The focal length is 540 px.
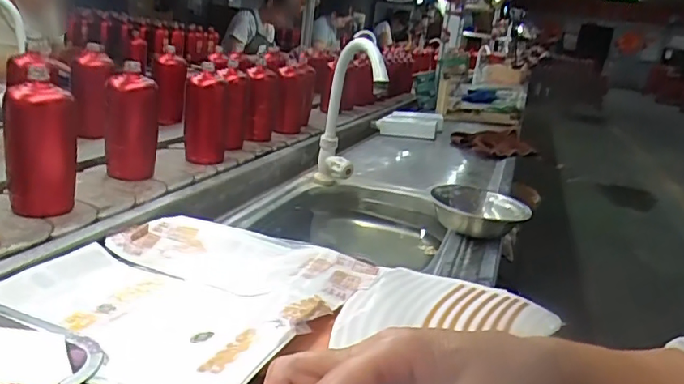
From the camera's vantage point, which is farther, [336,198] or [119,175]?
[336,198]

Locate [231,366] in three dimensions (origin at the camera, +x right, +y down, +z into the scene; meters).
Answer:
(-0.089, 0.140, 0.438)

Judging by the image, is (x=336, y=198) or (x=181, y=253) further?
(x=336, y=198)

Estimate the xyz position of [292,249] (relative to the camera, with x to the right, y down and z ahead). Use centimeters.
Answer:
(-6.6, 7.6, 72.5)

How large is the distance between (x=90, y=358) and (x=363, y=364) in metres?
0.240

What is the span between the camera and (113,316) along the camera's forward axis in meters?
0.549

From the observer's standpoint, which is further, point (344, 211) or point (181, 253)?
point (344, 211)

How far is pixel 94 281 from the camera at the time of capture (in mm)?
603

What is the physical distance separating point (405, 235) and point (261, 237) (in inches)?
12.96

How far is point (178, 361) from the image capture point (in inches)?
18.97

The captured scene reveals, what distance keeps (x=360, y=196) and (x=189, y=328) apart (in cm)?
66.1

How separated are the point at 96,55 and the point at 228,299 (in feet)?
3.025

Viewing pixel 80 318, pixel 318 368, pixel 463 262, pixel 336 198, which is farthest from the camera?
pixel 336 198

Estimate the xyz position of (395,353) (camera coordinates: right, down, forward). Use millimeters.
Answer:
(22, 67, 227)

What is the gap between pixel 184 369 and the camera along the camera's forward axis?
0.471 m

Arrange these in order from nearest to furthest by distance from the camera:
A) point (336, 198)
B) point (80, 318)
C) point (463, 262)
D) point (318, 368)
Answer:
1. point (318, 368)
2. point (80, 318)
3. point (463, 262)
4. point (336, 198)

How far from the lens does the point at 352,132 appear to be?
5.187 ft

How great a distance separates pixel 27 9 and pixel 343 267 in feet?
7.228

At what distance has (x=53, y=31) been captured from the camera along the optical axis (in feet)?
7.357

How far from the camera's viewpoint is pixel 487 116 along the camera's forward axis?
220.5cm

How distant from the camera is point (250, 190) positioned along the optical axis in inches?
41.21

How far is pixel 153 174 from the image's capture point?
0.996 metres

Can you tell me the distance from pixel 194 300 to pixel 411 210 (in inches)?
23.14
